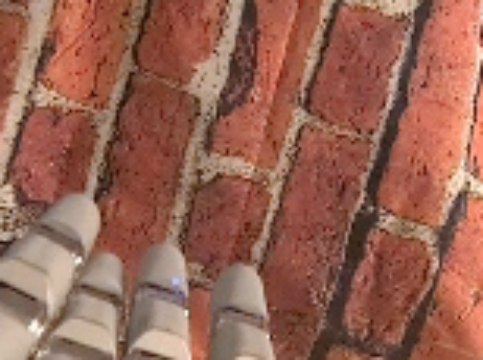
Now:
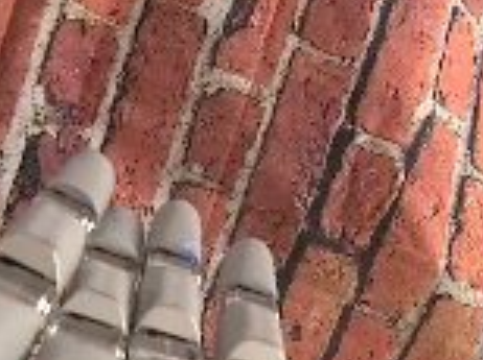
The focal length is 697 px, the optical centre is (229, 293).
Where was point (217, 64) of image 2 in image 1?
[214, 147]
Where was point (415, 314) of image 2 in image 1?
out of view
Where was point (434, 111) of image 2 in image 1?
[468, 184]
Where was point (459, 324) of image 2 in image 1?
out of view
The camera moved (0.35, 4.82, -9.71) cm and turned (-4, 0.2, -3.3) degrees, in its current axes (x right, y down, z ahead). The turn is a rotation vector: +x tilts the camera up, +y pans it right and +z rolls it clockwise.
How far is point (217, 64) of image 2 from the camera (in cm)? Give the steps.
Same point in image 1: (214, 147)
Lens distortion: small, but non-square pixels can throw off triangulation
Depth ≈ 63.0 cm
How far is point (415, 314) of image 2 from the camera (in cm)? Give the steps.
Same point in image 1: out of view, so can't triangulate
Depth ≈ 68.9 cm
